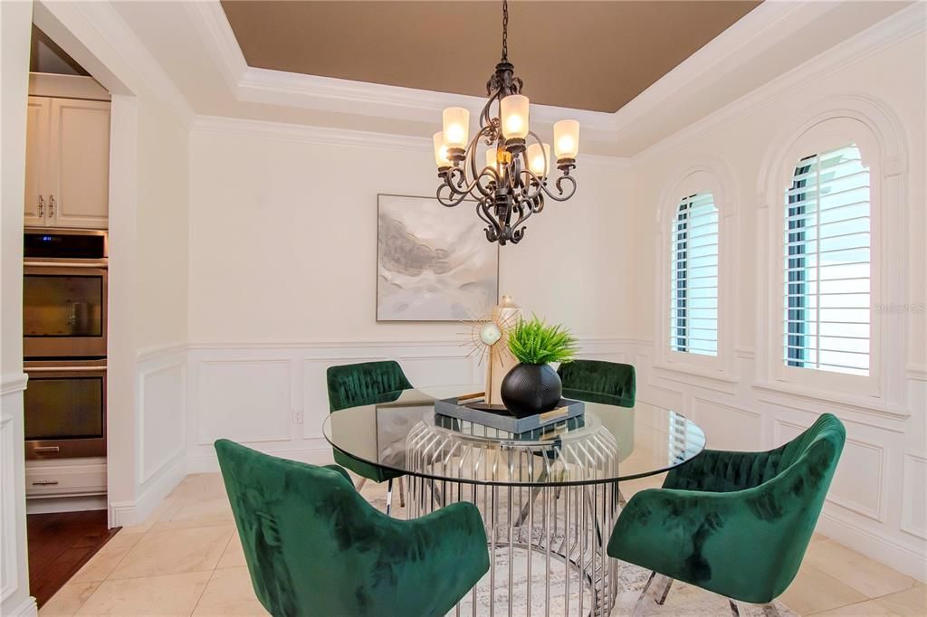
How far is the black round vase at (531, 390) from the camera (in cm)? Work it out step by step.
Edges: (500, 391), (562, 391)
Physical size ~ 24.9 cm
Size in the image = 562 - 500 = 62 px
Focal length ~ 490 px
Distance from the camera = focal length * physical size / size in the image = 490 * 24.9 / 62 = 196.8 cm
